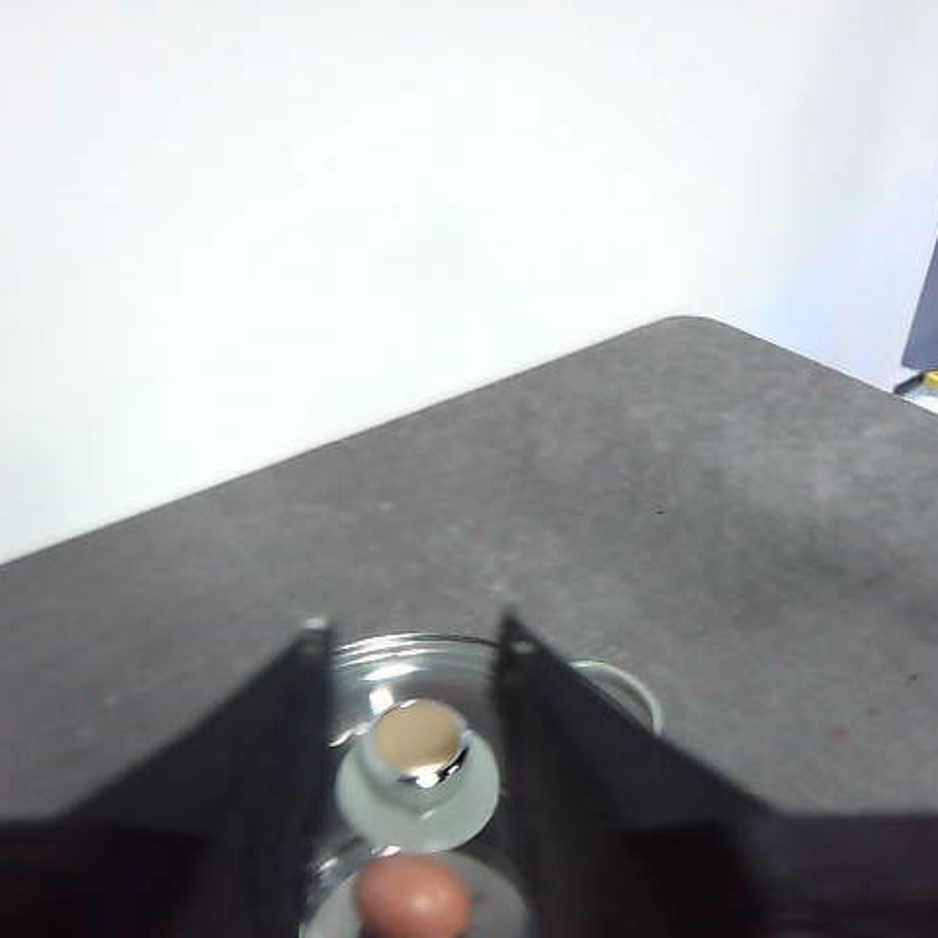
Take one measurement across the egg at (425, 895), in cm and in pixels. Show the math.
Real size ≈ 5.6 cm
Edges: (354, 895), (468, 895)
Size in the image = 468 - 354 = 114 px
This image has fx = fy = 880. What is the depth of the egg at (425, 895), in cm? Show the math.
Depth = focal length × real size / size in the image = 880 × 5.6 / 114 = 43.2 cm
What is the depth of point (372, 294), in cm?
84.6
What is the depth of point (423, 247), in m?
0.853
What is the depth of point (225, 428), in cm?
82.4
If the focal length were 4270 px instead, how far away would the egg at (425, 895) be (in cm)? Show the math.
Depth = focal length × real size / size in the image = 4270 × 5.6 / 114 = 209.8 cm
